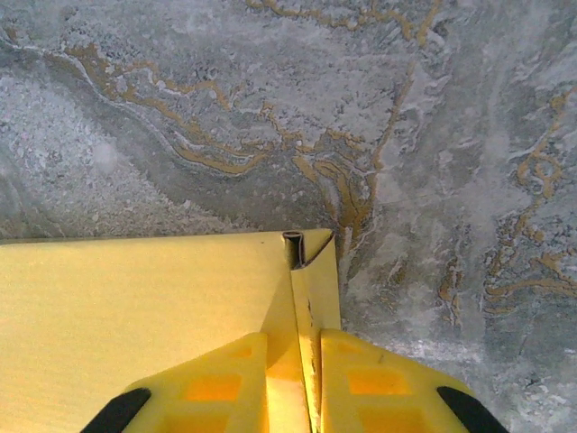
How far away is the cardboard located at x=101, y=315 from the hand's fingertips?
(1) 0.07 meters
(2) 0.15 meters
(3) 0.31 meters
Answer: 1
